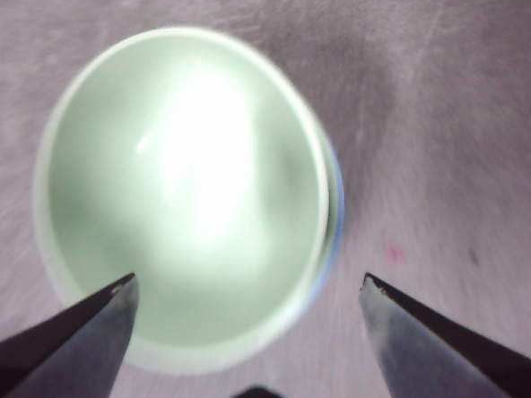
Does the ray from the fingers go within 0.9 in of the pale green bowl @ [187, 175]? Write 1 for yes and 0 for no.
0
how far till the fingertips are even with the pale green bowl
4.3 in.
